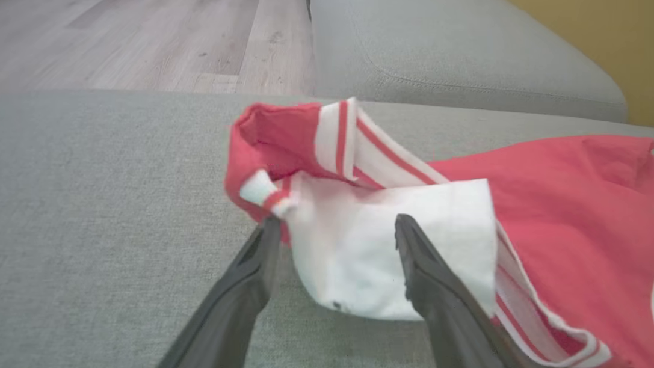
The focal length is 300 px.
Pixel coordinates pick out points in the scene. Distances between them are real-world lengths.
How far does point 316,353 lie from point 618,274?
0.175m

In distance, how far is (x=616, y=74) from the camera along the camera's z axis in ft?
1.959

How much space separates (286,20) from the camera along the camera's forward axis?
4.921 ft

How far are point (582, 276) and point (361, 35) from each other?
0.520 m

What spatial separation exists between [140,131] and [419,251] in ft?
0.775

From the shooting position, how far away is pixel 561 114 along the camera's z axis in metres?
0.502

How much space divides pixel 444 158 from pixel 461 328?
0.657 ft

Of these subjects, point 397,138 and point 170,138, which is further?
point 397,138

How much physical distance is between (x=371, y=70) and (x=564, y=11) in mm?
656

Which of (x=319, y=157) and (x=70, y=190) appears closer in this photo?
(x=319, y=157)

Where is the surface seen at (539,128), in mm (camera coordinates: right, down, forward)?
(233, -61, 312)

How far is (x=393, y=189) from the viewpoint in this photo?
144 mm

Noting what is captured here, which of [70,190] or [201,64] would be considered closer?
[70,190]

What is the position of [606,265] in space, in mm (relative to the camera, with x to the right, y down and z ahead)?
(161, 47, 156)

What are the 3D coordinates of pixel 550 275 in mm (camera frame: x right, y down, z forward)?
(125, 51, 154)

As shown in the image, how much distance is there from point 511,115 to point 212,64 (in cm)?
105.8

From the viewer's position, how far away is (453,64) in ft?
1.563

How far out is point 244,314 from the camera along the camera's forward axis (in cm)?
7.3

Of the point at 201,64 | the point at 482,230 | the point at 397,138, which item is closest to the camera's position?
the point at 482,230

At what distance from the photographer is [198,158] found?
0.709 ft

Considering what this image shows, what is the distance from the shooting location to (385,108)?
309 millimetres

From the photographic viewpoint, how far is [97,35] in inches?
46.00

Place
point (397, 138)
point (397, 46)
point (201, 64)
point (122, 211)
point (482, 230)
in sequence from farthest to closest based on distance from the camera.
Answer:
point (201, 64) → point (397, 46) → point (397, 138) → point (122, 211) → point (482, 230)
